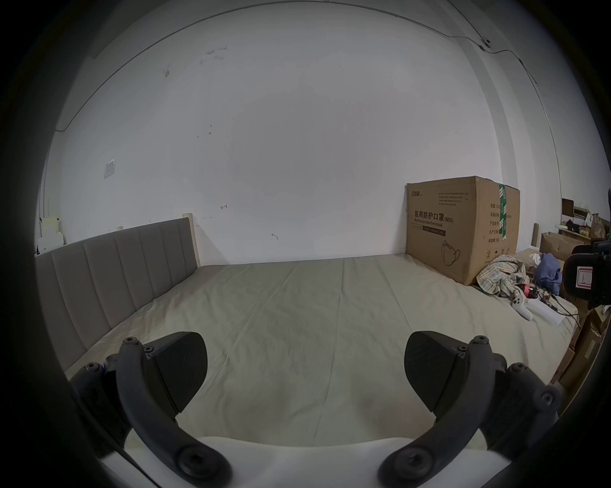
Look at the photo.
I'd like to know how much farther the surface at <158, 234> is than the surface at <344, 356> from where the camera is. Report lengths in millimetres.
359
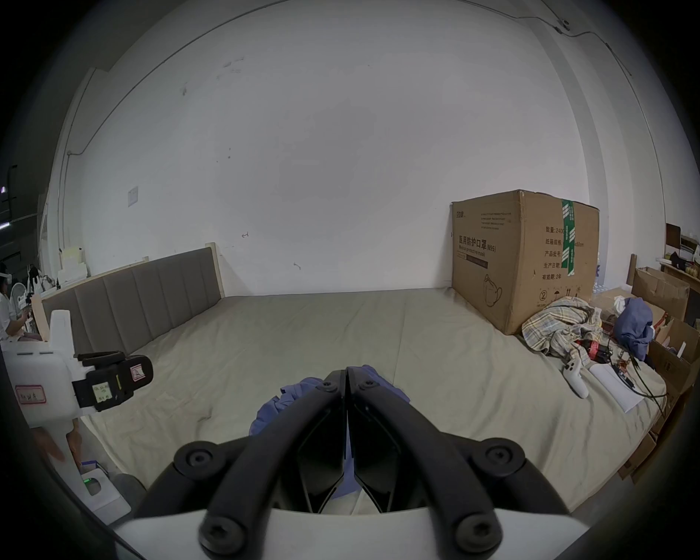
I'd like to know how much farther the surface at <198, 186> is than the surface at <466, 218> from where the camera is. Report lengths in millimetres.
231
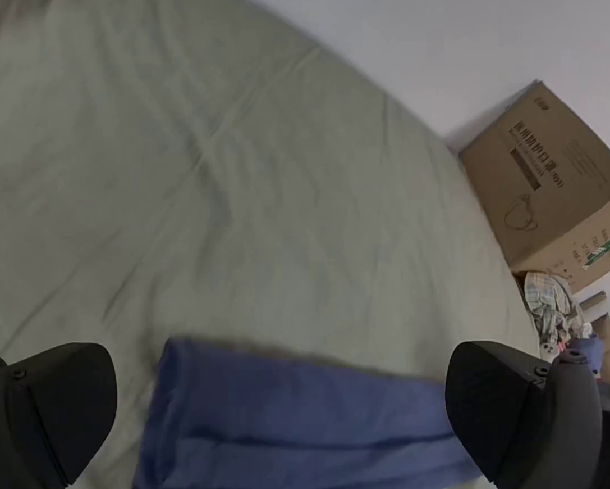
I'd like to know how much farther the surface at <430, 128> is than the surface at <331, 117> from where the camera is. Report lengths in millimetres.
572
